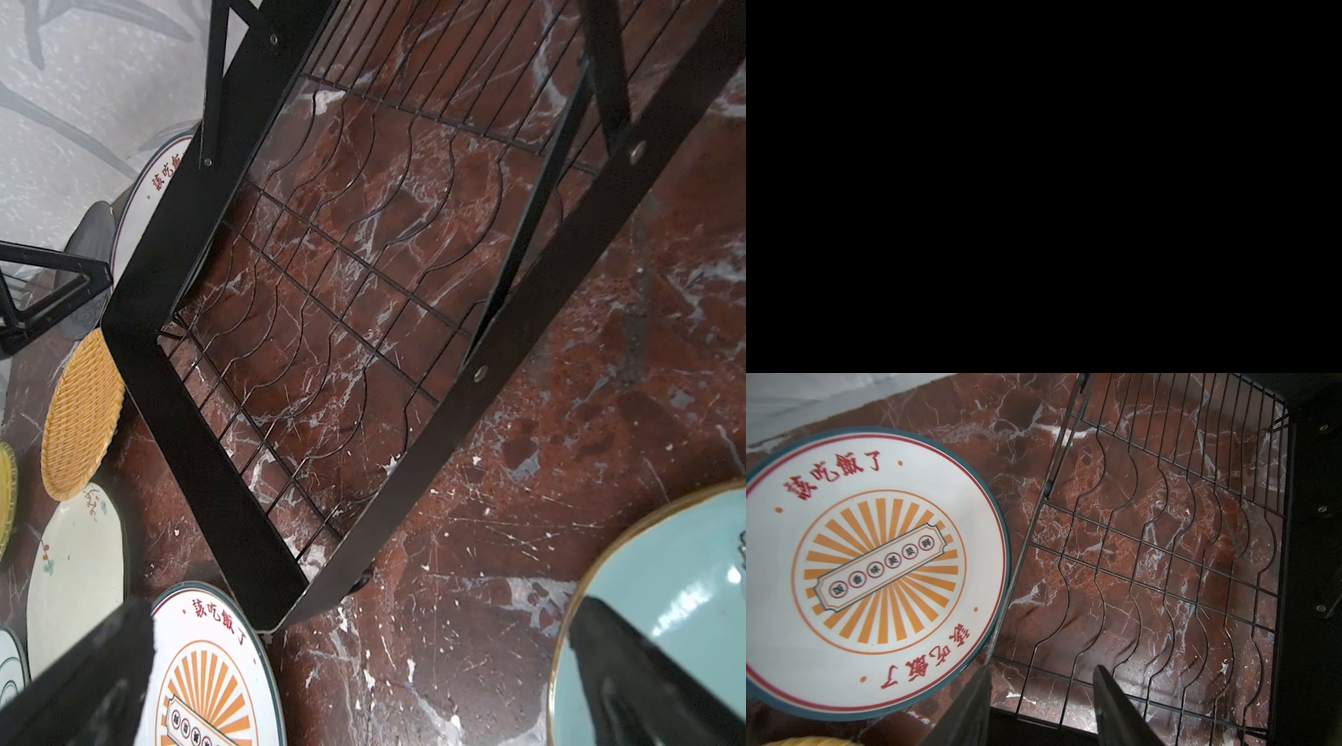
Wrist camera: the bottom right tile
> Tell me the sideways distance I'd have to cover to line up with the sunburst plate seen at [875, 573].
Left: 5.3 in.
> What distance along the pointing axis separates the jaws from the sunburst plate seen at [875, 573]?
3.4 in.
